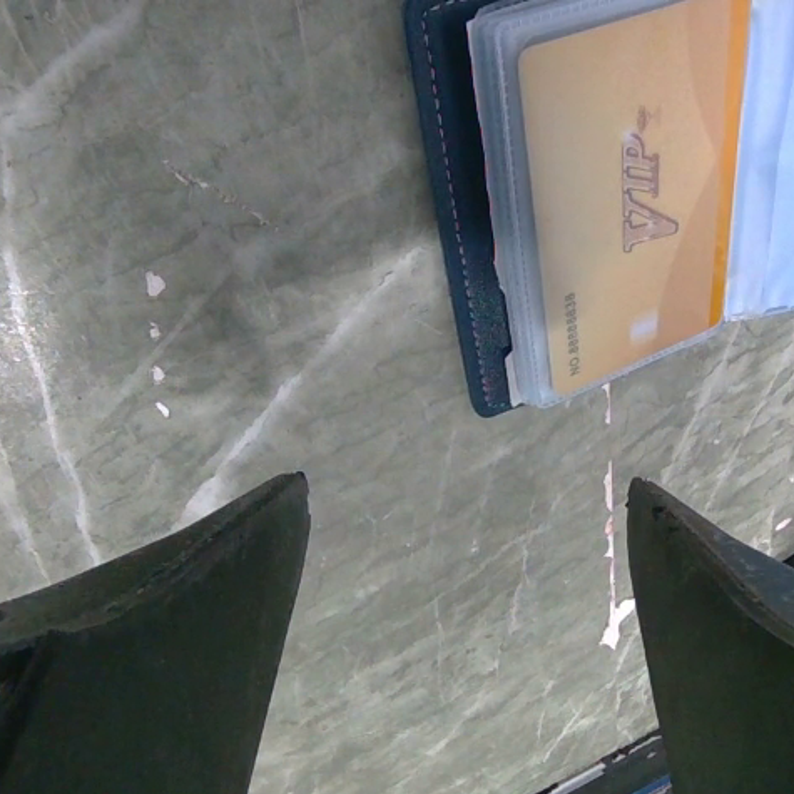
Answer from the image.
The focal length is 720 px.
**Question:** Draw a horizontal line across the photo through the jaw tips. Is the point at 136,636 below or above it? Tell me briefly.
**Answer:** The point at 136,636 appears below the jaw tips in the photo.

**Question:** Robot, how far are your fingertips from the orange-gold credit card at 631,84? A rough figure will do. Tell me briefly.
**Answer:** The separation between the fingertips and the orange-gold credit card at 631,84 measures 89mm.

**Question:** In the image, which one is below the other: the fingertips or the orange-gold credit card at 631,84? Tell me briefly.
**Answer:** The fingertips appear below the orange-gold credit card at 631,84 in the image.

